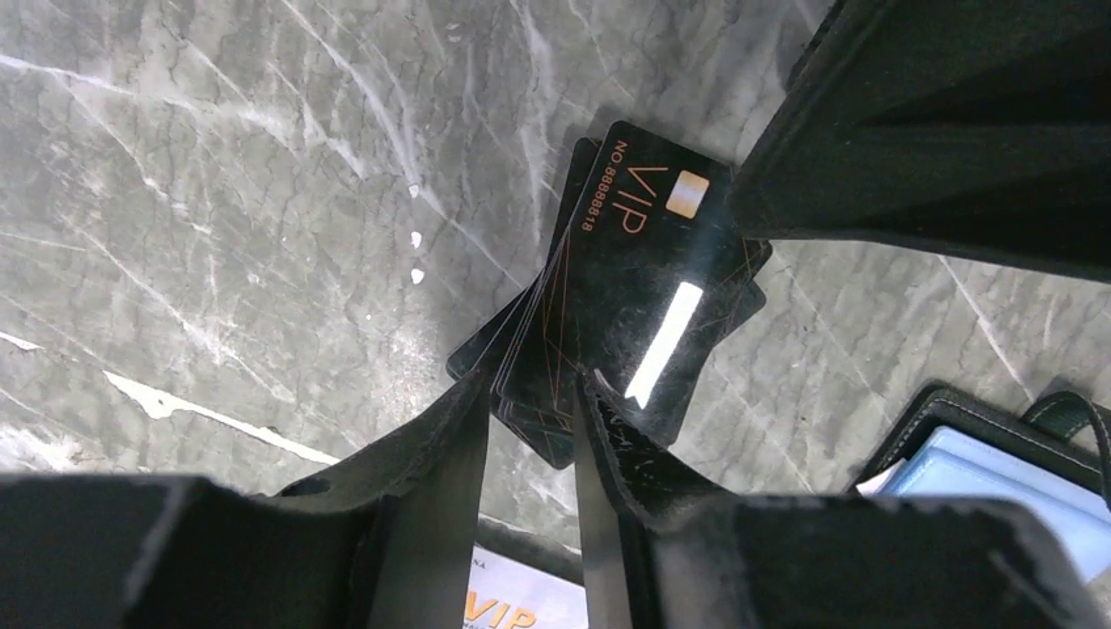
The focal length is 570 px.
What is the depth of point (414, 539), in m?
0.070
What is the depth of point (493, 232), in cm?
16.1
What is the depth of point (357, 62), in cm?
14.3
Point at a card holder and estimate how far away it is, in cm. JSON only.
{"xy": [1031, 435], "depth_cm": 19.1}
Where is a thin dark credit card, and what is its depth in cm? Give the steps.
Position in the image: (654, 267)
Edge pixels: (556, 257), (725, 335)
Size in pixels = √((725 - 556)² + (335 - 257)²) = 186 px
Real size ≈ 5.7 cm
Depth = focal length · real size / size in pixels = 570 · 5.7 / 186 = 17.5 cm
